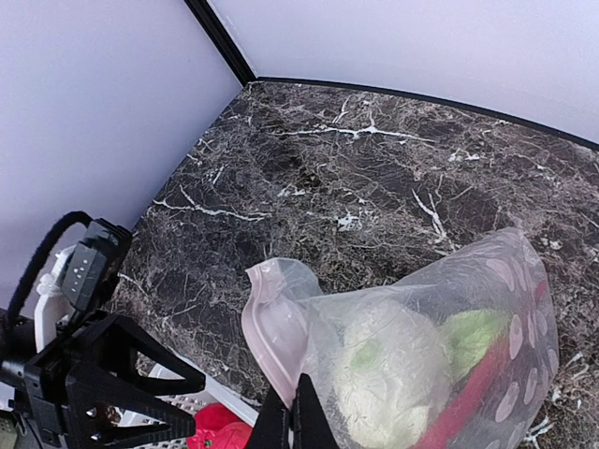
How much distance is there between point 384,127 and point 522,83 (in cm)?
22.4

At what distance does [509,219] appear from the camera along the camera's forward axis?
31.6cm

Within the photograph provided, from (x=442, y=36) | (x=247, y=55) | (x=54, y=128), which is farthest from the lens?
(x=247, y=55)

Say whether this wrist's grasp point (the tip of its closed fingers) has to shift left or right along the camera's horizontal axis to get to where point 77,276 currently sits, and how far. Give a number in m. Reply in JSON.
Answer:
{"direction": "left", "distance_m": 0.120}

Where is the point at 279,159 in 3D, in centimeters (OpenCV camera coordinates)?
(-1.8, -10.6, 51.3)

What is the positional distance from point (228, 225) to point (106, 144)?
31.2 cm

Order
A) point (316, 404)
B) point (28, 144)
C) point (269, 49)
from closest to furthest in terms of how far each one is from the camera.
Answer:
point (316, 404), point (28, 144), point (269, 49)

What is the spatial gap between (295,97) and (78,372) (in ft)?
1.858

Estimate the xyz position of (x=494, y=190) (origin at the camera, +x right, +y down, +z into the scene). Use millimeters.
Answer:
(252, -43, 340)

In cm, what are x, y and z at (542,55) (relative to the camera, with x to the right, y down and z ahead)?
(32.2, -21.7, 28.1)

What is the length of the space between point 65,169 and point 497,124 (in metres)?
0.727

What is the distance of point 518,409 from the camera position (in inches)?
7.44

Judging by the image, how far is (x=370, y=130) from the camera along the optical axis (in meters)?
0.465

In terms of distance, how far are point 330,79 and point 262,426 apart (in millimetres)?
626

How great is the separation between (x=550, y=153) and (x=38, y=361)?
0.556m

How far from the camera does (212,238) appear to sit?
488mm

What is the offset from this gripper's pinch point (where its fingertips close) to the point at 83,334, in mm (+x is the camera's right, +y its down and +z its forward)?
(-138, 21, 81)

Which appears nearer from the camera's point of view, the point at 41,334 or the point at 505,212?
the point at 41,334

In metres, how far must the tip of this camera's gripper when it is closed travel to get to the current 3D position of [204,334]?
0.349

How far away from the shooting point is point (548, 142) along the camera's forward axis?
1.087 ft

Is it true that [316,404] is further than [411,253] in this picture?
No

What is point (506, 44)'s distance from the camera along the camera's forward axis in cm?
30.6

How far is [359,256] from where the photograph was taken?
0.376m

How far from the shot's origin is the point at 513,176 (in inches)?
13.24

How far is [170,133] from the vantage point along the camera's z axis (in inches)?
25.27

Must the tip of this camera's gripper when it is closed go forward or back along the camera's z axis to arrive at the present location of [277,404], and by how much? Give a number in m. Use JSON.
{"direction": "back", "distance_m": 0.020}

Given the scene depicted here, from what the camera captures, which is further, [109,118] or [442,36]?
[109,118]
